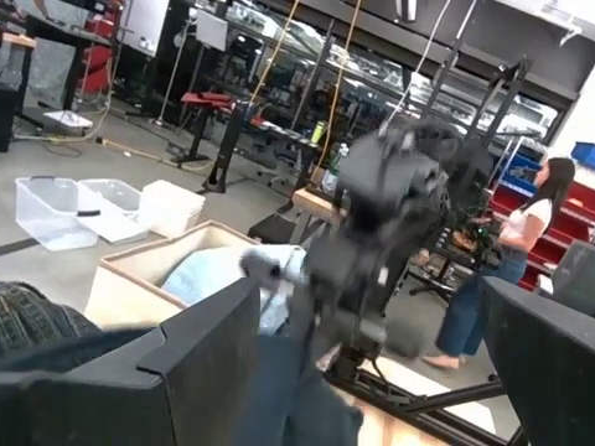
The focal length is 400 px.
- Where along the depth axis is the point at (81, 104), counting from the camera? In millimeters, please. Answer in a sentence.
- The camera sees the point at (81, 104) at a depth of 4616mm.
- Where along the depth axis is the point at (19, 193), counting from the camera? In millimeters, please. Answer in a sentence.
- The camera sees the point at (19, 193) at a depth of 2472mm.
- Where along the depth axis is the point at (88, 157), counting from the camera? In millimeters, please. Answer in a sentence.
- The camera sees the point at (88, 157) at a depth of 3799mm.
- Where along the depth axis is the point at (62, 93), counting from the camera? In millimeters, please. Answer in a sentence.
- The camera sees the point at (62, 93) at a depth of 4179mm.
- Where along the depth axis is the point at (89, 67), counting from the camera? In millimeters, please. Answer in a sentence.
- The camera sees the point at (89, 67) at a depth of 4463mm.
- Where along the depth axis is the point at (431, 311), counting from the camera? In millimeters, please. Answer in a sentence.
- The camera sees the point at (431, 311) at a depth of 3571mm.
